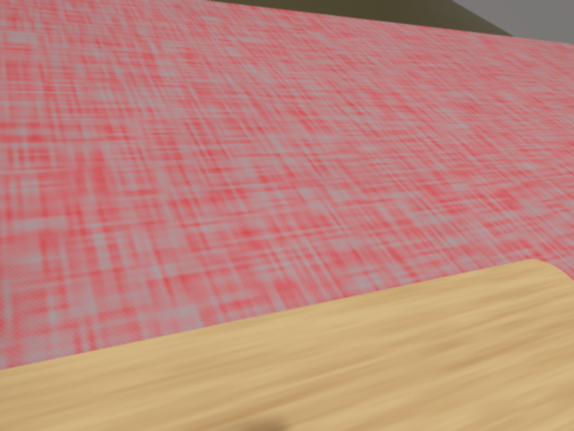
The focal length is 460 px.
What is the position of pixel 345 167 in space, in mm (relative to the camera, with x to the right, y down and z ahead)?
(36, -29, 286)

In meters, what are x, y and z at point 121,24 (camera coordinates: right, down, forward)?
(-0.130, -0.149, 0.358)

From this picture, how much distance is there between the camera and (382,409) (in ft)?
0.545

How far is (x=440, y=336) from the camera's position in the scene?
0.656ft

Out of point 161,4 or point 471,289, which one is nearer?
point 471,289

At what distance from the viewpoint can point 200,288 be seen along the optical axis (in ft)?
0.609

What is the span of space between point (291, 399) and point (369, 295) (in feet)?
0.213

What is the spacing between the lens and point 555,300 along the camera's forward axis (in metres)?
0.240

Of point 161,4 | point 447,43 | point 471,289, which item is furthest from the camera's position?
point 447,43

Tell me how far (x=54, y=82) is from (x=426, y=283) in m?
0.239

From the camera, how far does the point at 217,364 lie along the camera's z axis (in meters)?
0.161

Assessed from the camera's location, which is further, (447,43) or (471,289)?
(447,43)

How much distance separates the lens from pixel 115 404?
14.1cm

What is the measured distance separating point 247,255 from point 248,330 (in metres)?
0.041

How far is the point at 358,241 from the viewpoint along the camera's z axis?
23.5cm

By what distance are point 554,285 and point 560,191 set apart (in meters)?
0.118

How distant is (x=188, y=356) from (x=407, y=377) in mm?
84

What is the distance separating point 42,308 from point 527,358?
198mm

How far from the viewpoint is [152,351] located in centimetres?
15.8

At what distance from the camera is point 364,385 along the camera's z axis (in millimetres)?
171

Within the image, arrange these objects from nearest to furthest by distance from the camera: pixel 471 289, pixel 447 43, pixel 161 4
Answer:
1. pixel 471 289
2. pixel 161 4
3. pixel 447 43

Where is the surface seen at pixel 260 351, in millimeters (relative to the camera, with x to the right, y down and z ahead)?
(-10, 50, 170)
